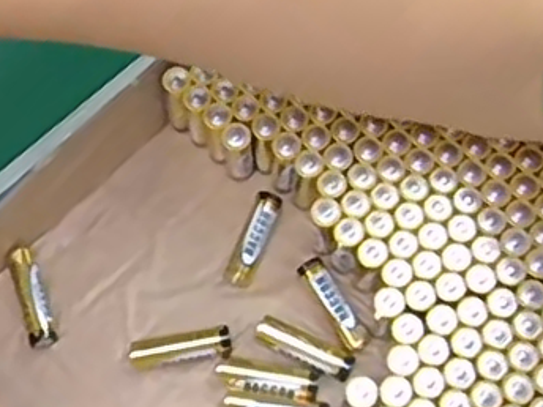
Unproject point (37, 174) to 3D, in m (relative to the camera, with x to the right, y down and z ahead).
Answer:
(-0.118, -0.015, 0.451)

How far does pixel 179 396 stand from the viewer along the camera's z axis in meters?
0.433

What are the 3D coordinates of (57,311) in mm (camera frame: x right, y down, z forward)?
(-107, 54, 448)

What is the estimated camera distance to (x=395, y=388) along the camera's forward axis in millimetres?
390

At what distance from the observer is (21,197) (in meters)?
0.448

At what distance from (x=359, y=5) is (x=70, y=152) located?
6.78 inches

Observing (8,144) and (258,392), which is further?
(8,144)

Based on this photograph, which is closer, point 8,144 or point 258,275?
point 258,275

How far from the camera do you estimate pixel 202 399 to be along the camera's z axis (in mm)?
432

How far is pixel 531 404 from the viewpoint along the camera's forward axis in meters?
0.387

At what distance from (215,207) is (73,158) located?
7.7cm

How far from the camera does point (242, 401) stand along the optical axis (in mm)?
425

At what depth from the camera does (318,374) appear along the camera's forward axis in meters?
0.431

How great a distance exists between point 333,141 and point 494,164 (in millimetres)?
76

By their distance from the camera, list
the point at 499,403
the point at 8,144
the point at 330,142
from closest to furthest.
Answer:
1. the point at 499,403
2. the point at 330,142
3. the point at 8,144

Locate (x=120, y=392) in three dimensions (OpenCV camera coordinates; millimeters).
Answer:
(-73, 91, 436)

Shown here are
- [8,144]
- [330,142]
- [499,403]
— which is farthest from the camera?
[8,144]

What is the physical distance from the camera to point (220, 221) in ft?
1.525

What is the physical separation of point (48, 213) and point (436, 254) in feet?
0.635

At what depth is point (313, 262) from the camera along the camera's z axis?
1.478 ft

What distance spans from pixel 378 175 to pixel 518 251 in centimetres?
7.2

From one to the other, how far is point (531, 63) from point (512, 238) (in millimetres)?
85
